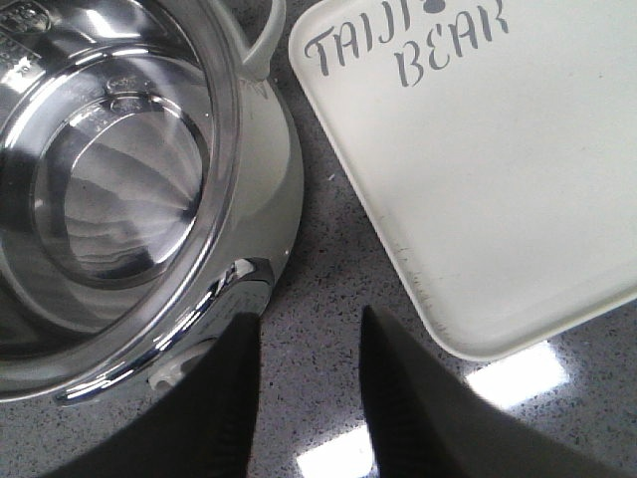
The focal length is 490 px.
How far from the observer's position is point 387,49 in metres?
0.35

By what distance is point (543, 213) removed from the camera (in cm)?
30.4

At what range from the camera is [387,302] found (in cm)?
32.0

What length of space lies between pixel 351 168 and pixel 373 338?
23.6 cm

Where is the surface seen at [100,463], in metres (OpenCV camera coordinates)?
(-0.025, 0.030, 0.061)

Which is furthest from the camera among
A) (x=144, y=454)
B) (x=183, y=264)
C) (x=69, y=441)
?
(x=69, y=441)

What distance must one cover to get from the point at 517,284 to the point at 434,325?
55 millimetres

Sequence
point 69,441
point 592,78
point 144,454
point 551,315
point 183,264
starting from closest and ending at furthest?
point 144,454 → point 183,264 → point 551,315 → point 592,78 → point 69,441

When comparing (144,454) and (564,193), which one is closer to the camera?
(144,454)

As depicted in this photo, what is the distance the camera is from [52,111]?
34.3 cm

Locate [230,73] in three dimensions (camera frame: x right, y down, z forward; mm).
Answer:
(-35, -66, 226)

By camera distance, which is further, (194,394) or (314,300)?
(314,300)

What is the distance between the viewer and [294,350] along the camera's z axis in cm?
33.0

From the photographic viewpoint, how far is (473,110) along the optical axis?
0.33 metres

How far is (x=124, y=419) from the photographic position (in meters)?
0.35

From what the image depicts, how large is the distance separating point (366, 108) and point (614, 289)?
18.9cm

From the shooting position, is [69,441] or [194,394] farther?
[69,441]

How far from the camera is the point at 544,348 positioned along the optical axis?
29.4cm

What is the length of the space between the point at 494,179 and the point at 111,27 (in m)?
0.26

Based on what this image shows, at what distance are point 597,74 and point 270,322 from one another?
0.27m

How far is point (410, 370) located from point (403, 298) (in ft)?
0.78

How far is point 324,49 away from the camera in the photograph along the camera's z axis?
35.9cm

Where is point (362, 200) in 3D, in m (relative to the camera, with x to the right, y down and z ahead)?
(0.036, -0.011, 0.321)
